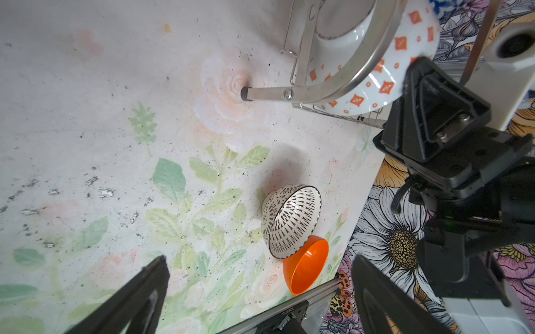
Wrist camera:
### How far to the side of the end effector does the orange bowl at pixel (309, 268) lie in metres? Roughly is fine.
0.11 m to the right.

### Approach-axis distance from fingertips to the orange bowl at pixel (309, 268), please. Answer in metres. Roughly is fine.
0.20 m.

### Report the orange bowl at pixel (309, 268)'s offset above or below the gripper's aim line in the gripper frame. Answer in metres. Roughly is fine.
0.28 m down.

